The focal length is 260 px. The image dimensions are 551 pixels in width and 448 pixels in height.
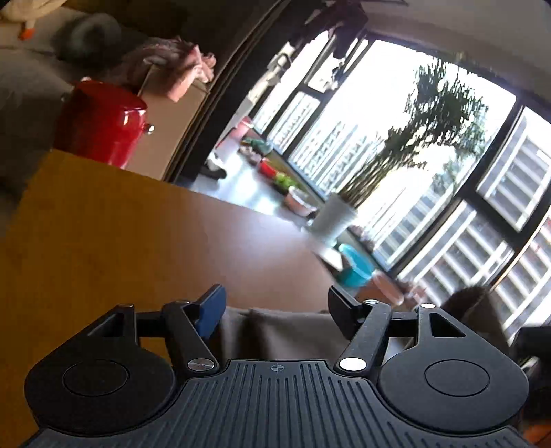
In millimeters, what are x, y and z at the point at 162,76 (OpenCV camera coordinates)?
(-373, -493, 674)

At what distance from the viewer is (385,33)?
2.208m

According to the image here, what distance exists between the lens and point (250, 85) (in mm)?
1336

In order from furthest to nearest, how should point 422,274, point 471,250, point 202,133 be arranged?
point 422,274
point 471,250
point 202,133

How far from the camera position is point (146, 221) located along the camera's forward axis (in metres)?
0.302

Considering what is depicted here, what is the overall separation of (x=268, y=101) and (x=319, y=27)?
1678 millimetres

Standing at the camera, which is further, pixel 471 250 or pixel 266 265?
pixel 471 250

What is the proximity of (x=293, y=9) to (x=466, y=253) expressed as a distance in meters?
2.055

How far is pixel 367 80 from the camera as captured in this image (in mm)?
2467

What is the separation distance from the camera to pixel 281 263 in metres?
0.432

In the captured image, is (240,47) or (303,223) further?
(303,223)

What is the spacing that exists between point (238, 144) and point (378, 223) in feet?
6.693

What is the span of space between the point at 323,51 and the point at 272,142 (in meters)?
1.539

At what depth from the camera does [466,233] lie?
64.38 inches

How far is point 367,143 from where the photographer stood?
2.453 meters

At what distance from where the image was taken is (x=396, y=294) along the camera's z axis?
1617 millimetres

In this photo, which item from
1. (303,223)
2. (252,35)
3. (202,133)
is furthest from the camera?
(303,223)

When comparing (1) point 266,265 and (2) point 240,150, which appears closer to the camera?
(1) point 266,265

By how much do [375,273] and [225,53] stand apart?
1.588m

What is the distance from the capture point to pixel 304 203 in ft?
7.939

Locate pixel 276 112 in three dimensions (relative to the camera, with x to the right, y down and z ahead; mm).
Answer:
(-1, -1698, 3537)

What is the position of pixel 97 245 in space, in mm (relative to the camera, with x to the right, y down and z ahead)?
(-185, 18, 219)

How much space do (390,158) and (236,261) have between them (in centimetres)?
190.4
